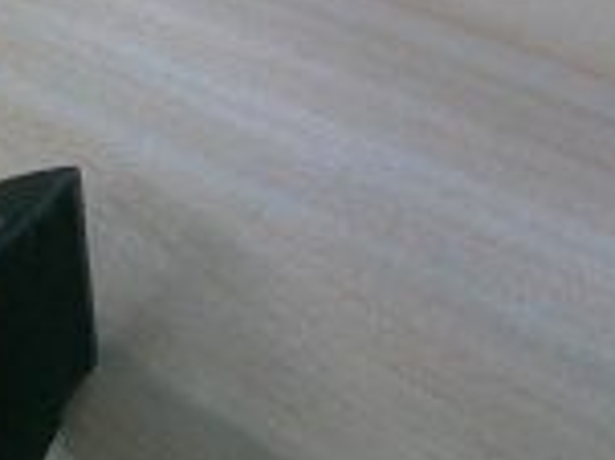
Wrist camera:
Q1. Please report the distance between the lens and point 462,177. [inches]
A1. 4in or so.

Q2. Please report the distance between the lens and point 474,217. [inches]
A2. 4in or so.

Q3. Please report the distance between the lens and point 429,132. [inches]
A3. 4in or so.

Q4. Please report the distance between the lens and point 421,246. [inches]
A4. 4in or so.

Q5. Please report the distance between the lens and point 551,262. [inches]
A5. 4in or so.

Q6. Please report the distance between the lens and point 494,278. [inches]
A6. 4in or so.

